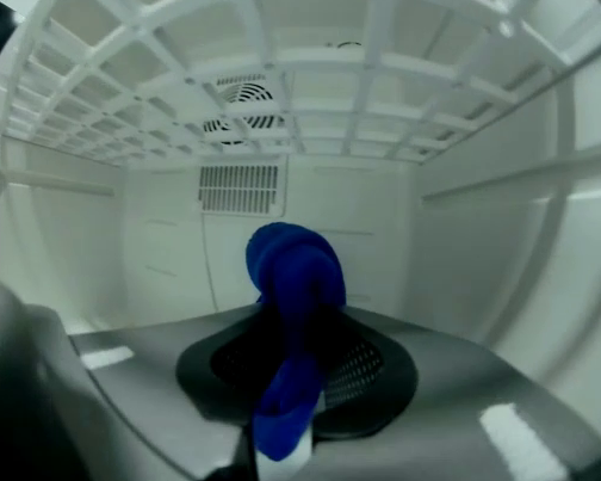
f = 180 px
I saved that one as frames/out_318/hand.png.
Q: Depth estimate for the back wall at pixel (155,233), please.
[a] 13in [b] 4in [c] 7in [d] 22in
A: c
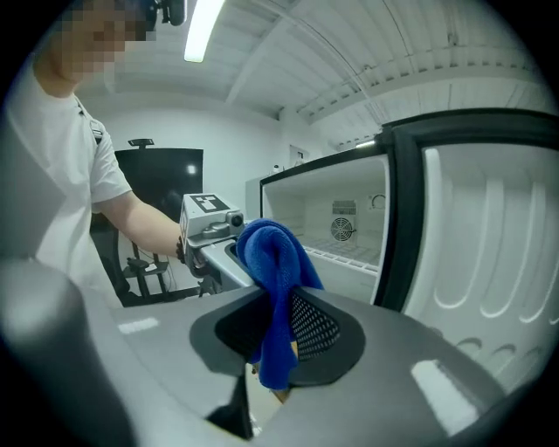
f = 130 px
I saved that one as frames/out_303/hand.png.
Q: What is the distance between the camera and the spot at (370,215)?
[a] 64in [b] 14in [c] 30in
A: b
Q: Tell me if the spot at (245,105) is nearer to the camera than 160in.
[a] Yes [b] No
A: a
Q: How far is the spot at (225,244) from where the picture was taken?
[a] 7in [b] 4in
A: a
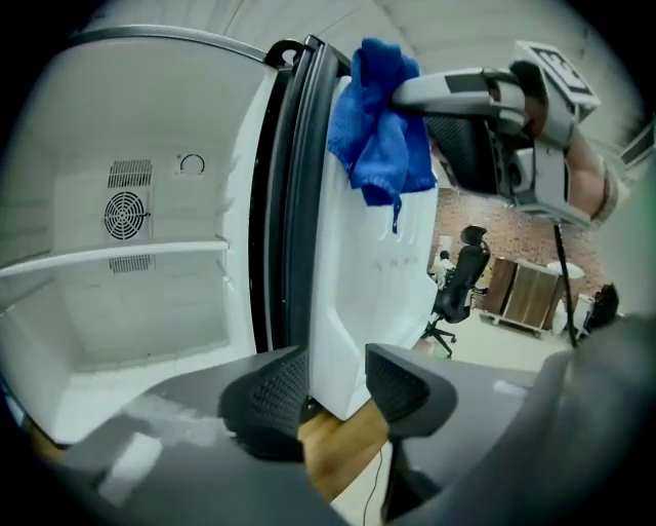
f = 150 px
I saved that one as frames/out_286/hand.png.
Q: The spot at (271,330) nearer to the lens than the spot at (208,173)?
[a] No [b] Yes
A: b
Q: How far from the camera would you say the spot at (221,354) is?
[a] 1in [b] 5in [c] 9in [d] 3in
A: c
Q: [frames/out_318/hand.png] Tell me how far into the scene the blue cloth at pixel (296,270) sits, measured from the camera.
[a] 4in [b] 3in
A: a
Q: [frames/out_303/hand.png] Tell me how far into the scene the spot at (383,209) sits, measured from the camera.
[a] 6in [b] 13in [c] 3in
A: b
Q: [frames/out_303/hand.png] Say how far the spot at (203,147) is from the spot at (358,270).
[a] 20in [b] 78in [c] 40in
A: b
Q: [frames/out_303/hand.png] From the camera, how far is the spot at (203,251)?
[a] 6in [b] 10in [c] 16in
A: a
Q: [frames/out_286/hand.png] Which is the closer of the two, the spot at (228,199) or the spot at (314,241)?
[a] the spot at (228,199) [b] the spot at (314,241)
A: b
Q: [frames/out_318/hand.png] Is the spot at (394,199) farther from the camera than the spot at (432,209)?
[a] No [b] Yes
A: b
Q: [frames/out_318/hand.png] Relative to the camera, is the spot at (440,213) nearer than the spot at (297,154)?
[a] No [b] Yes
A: b
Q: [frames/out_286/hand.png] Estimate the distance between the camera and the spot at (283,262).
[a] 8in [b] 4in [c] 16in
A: b
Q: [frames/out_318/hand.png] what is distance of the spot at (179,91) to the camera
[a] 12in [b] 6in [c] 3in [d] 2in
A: b
